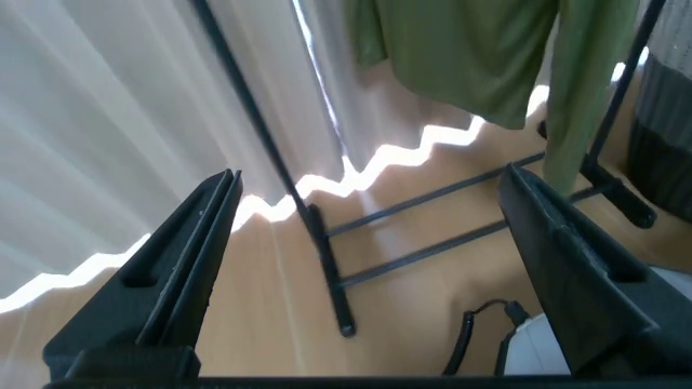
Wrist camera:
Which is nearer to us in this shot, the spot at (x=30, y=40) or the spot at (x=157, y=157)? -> The spot at (x=30, y=40).
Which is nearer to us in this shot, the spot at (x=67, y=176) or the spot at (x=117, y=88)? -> The spot at (x=117, y=88).
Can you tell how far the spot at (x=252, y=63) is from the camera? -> 0.724m.
